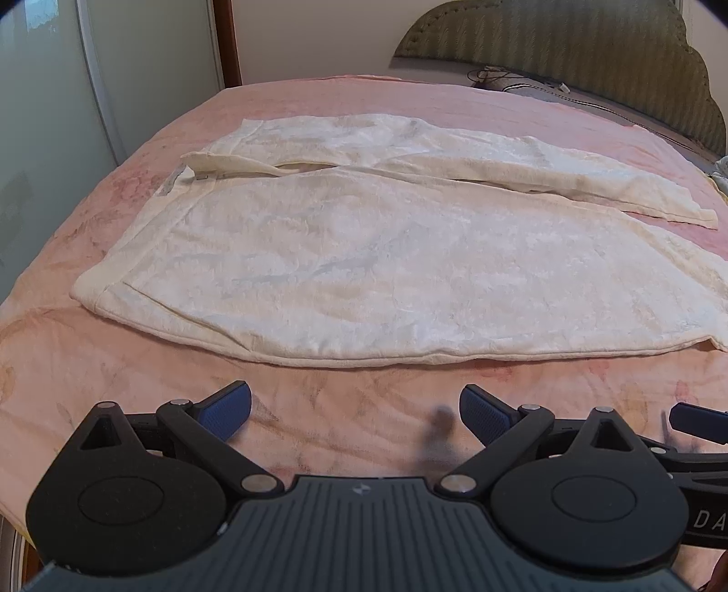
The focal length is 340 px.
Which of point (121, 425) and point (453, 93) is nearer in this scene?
point (121, 425)

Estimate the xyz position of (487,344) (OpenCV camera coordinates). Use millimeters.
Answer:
(69, 18, 183)

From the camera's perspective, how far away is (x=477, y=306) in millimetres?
204

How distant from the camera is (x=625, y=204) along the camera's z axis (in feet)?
1.04

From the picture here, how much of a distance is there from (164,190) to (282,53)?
1416 mm

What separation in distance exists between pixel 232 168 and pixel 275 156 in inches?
1.86

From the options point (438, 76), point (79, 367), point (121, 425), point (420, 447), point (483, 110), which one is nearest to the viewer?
point (121, 425)

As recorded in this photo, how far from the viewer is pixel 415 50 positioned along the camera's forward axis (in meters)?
1.17

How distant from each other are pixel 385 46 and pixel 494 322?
1.55 metres

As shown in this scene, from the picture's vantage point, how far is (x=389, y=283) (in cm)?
21.6

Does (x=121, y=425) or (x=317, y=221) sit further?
(x=317, y=221)

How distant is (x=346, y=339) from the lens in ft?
0.60

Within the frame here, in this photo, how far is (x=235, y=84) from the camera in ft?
4.26

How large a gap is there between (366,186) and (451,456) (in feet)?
0.77

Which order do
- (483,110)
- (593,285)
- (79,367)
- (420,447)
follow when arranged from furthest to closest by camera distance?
1. (483,110)
2. (593,285)
3. (79,367)
4. (420,447)

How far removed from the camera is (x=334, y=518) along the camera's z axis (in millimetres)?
53

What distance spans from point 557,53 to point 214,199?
1.66m

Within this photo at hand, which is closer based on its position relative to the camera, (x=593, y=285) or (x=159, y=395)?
(x=159, y=395)

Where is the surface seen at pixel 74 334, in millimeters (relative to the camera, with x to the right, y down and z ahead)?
(-220, 17, 195)

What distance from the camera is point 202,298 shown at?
20.6 centimetres

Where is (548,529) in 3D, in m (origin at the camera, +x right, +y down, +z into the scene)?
(0.033, 0.039, 0.046)

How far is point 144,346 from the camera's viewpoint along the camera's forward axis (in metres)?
0.19

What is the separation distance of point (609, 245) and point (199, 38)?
5.255 ft
